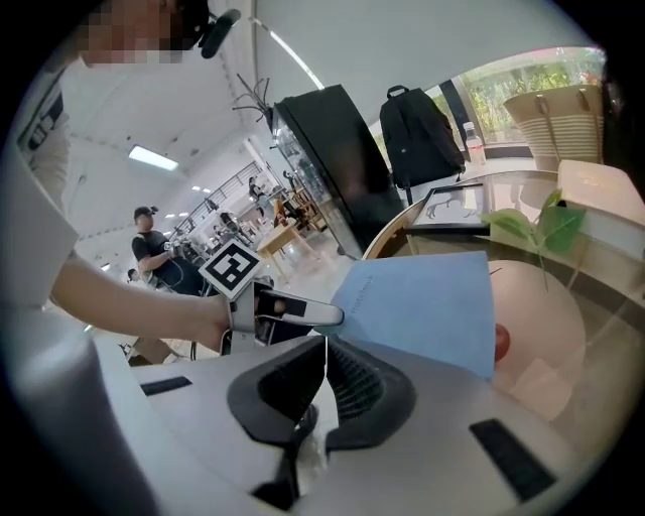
Query: Looking at this photo, what's the depth of the spot at pixel (301, 191)?
Result: 8 feet.
Query: The spot at pixel (273, 269): more than 10 feet from the lens or not? (Y/N)
Result: N.
Query: How far away does the spot at pixel (265, 199) sit from the point where this was shot?
Result: 13 feet.
Query: How far from the camera would you say the spot at pixel (432, 182) is?
Result: 2 feet.
Query: I need to know: is the spot at pixel (298, 235) over 9 feet from the camera? (Y/N)
Result: N.
Query: how far is it the spot at pixel (265, 199) to the spot at pixel (273, 269)
Result: 9 feet.
Query: Is the spot at pixel (243, 299) more than 0.81 feet from where the picture was taken? (Y/N)
Result: N.
